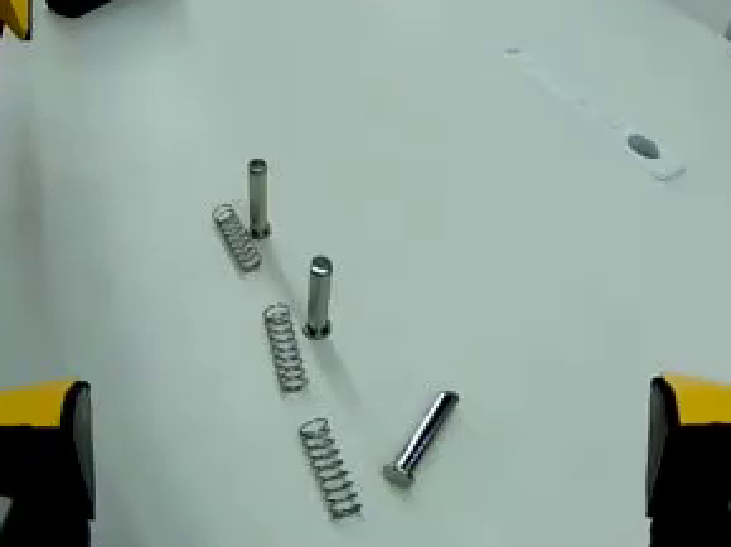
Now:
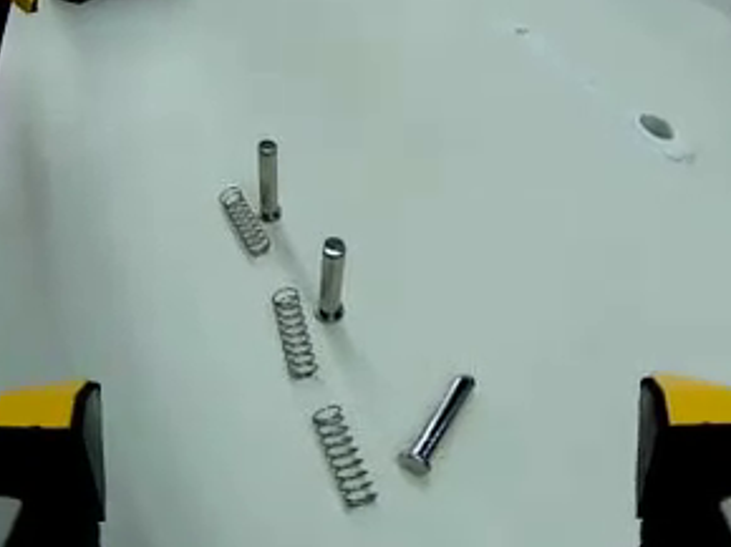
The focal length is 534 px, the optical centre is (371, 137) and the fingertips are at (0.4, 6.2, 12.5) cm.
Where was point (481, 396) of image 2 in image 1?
[465, 411]
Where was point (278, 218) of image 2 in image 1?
[268, 235]
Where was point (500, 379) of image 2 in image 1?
[484, 393]
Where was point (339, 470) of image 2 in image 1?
[325, 481]
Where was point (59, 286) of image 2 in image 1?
[53, 297]
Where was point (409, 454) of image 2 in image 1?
[394, 467]
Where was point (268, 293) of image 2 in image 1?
[260, 309]
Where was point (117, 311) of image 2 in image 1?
[110, 322]
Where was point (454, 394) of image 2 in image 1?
[438, 409]
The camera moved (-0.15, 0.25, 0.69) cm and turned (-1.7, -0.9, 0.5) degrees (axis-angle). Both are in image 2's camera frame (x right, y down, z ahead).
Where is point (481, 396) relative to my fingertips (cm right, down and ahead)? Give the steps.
Same point in image 1: (465, 411)
Lens distortion: too large to triangulate
Estimated depth ≈ 25.4 cm
Right of the camera ≈ 5.8 cm
Down from the camera ≈ 13.7 cm
Offset = (right, down, depth) − fingertips = (5.8, 13.7, 25.4) − (0.4, 6.2, 12.5) = (5.4, 7.5, 12.9) cm
Between the fingers? no
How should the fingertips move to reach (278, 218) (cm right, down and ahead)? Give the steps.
Same point in image 1: (268, 235)
Lens distortion: small
Without the rotation = (268, 235) rotated by (1.7, 0.9, -0.5) degrees = (278, 219)
Parallax in y = 219 − 218 = 1 px, too small to triangulate
Estimated depth ≈ 34.5 cm
Right of the camera = (x − centre x) × depth / focal length = (278 − 371) × 34.5 / 534 = -6.0 cm
Down from the camera = (y − centre y) × depth / focal length = (218 − 137) × 34.5 / 534 = 5.2 cm
Offset = (right, down, depth) − fingertips = (-6.0, 5.2, 34.5) − (0.4, 6.2, 12.5) = (-6.4, -1.0, 22.0) cm
Between the fingers? no
